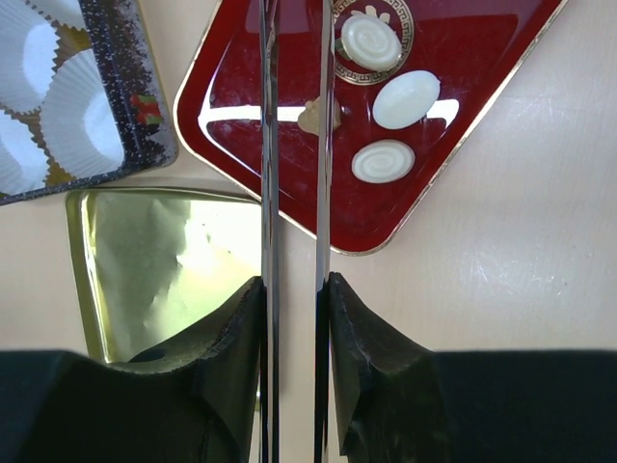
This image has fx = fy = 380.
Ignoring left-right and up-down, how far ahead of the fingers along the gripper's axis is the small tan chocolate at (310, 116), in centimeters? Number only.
12.5
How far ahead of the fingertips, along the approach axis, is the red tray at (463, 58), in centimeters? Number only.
13.6
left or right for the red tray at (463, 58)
right
